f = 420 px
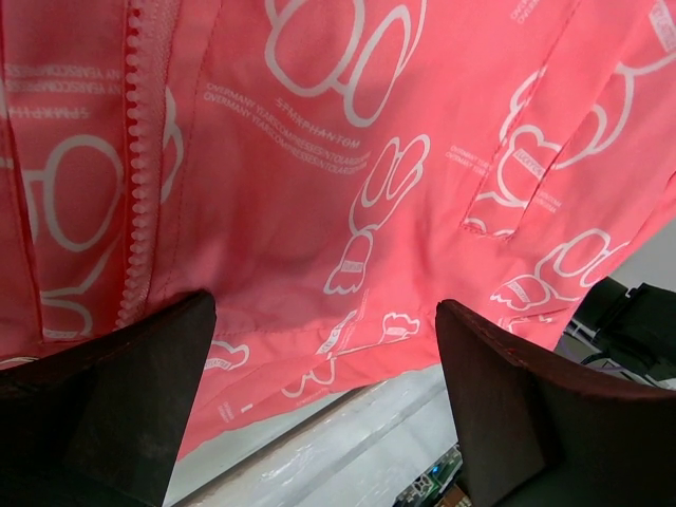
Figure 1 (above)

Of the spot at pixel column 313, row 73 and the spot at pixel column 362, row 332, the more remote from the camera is the spot at pixel column 362, row 332.
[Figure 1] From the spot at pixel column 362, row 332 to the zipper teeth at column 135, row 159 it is 144 millimetres.
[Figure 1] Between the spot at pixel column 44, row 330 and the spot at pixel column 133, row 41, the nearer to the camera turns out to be the spot at pixel column 133, row 41.
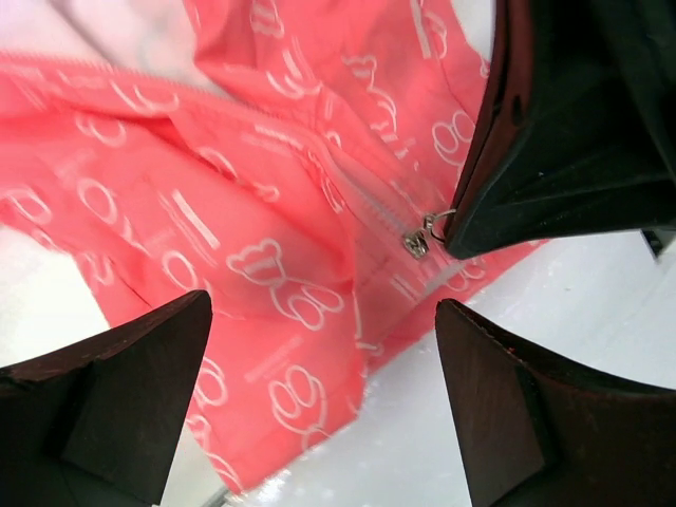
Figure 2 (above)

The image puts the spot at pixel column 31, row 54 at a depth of 254 millimetres.
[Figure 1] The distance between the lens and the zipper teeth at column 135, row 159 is 92 millimetres.
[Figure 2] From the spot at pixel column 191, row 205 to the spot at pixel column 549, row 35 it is 205 millimetres.
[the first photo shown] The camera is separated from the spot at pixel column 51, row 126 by 79 millimetres.
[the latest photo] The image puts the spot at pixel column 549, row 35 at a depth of 85 millimetres.
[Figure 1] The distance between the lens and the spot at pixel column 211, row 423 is 183 millimetres.
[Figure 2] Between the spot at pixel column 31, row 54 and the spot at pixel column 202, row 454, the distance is 289 millimetres.
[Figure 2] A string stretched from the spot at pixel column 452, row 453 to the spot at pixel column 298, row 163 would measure 266 millimetres.
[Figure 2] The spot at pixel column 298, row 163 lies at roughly 260 millimetres from the camera.
